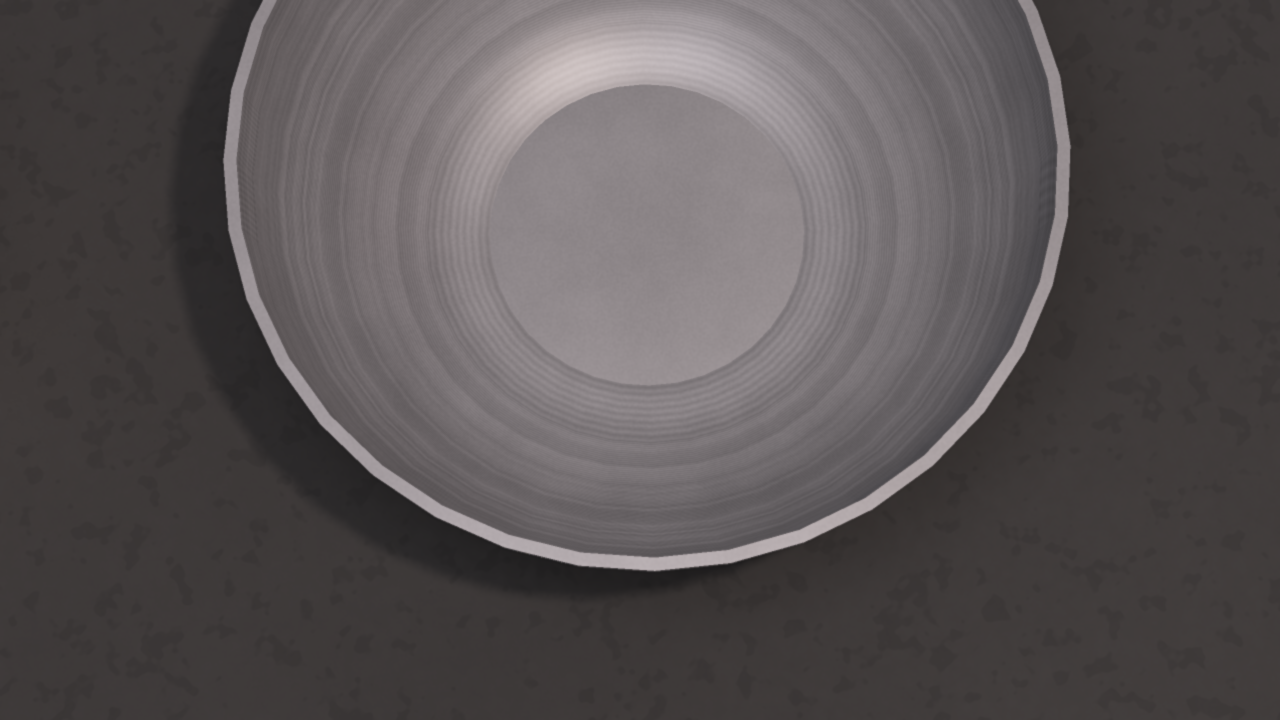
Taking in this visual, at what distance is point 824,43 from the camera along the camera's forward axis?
2.456ft

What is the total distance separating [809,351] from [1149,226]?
0.095 metres

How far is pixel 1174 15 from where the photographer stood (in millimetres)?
766

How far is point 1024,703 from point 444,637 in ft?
0.472

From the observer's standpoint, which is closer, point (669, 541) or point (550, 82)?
point (669, 541)

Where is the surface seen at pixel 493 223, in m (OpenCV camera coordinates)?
(-0.037, -0.035, 0.748)

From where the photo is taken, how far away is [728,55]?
2.481ft

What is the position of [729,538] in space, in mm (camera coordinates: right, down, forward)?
(21, 42, 689)

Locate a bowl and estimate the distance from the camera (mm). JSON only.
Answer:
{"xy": [647, 252], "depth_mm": 746}

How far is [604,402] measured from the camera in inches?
28.93

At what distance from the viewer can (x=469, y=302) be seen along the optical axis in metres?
0.741

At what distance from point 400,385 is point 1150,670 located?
197mm

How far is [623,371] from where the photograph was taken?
0.738 meters

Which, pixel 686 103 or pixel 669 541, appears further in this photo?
pixel 686 103

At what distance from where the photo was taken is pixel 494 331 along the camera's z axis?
0.739 m

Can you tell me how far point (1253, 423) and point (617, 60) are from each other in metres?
0.186

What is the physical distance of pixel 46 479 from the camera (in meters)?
0.736
